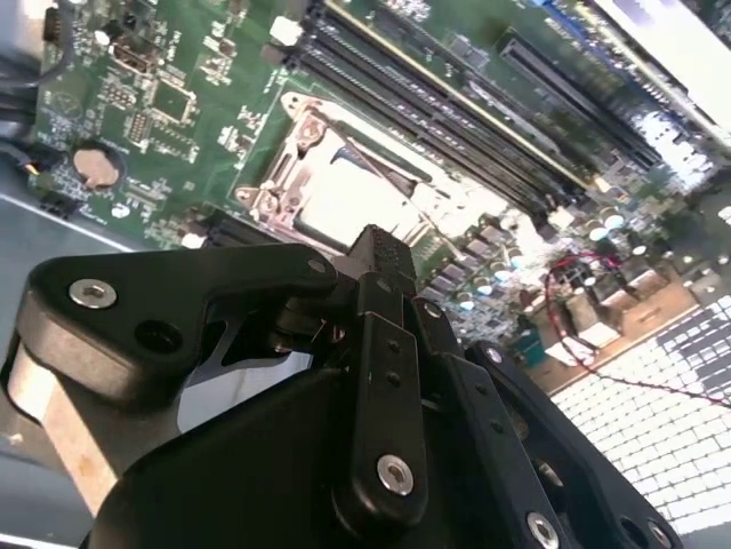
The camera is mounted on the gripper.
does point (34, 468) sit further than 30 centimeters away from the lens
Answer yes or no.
no

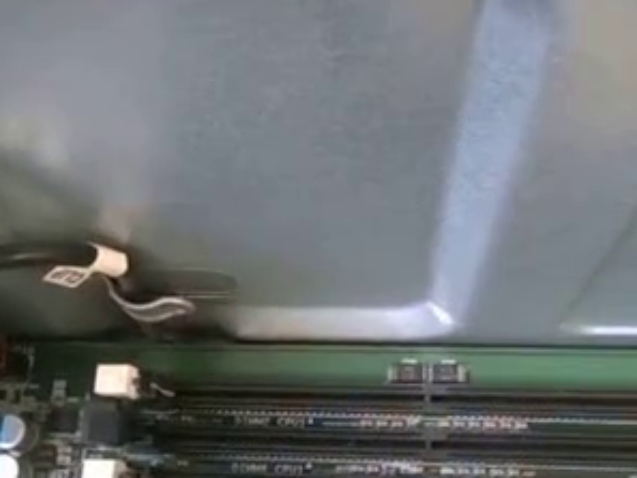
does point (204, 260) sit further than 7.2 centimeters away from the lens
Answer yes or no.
yes

